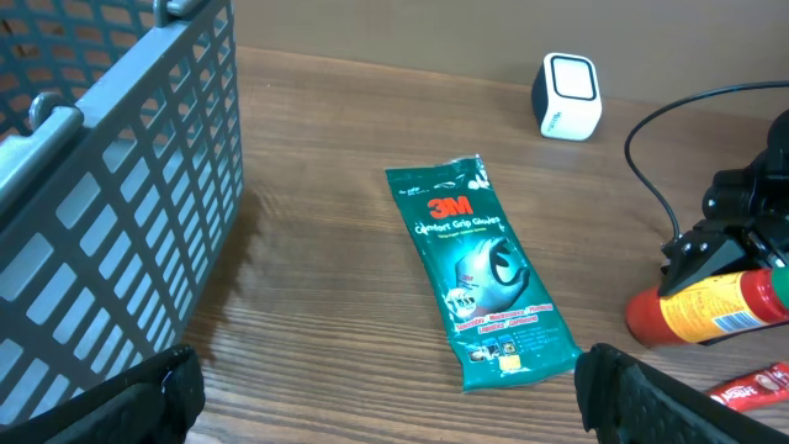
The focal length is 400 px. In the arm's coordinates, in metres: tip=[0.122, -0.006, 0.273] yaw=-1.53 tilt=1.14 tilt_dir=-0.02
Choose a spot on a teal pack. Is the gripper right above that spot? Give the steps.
Teal pack: pixel (508, 333)
Going straight down, the gripper lands: below the image
Gap right in the image ~ 0.147 m
Gap up in the image ~ 0.130 m
Image right, in the arm's axes = (cos(yaw), sin(yaw)) = (cos(-1.53), sin(-1.53)) = (0.041, -0.999)
Image up, in the arm's axes = (-sin(yaw), cos(yaw)) = (0.999, 0.041)
Move = gap right * image right + gap up * image up = 0.147 * (0.041, -0.999) + 0.130 * (0.999, 0.041) = (0.136, -0.142) m
Goal = tip + move = (0.122, -0.006) + (0.136, -0.142) = (0.258, -0.148) m
Length of the move = sqrt(0.136**2 + (-0.142)**2) = 0.197 m
Lined up (within 0.02 m)? 0.197 >= 0.02, so no
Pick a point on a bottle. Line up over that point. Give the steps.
Bottle: pixel (735, 302)
Going straight down, the gripper lands: below the image
Gap right in the image ~ 0.319 m
Gap up in the image ~ 0.129 m
Image right, in the arm's axes = (cos(yaw), sin(yaw)) = (cos(-1.53), sin(-1.53)) = (0.041, -0.999)
Image up, in the arm's axes = (-sin(yaw), cos(yaw)) = (0.999, 0.041)
Move = gap right * image right + gap up * image up = 0.319 * (0.041, -0.999) + 0.129 * (0.999, 0.041) = (0.142, -0.313) m
Goal = tip + move = (0.122, -0.006) + (0.142, -0.313) = (0.264, -0.319) m
Length of the move = sqrt(0.142**2 + (-0.313)**2) = 0.344 m
Lined up already (within 0.02 m)? 0.344 >= 0.02, so no
